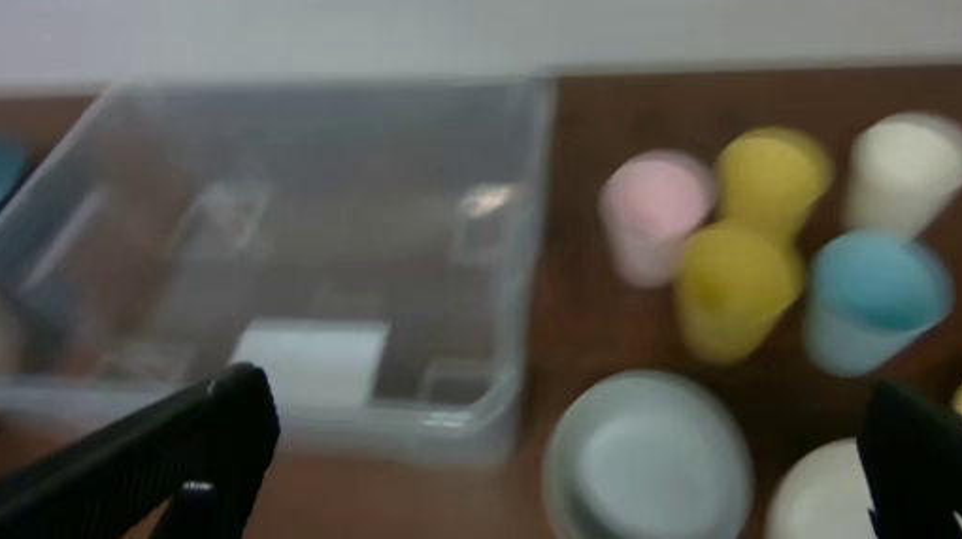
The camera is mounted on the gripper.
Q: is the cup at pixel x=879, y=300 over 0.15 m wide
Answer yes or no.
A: No
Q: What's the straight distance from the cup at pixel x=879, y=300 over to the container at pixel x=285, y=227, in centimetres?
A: 49.8 cm
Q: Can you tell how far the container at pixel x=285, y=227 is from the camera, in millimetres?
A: 567 mm
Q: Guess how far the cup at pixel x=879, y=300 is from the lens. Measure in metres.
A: 0.413 m
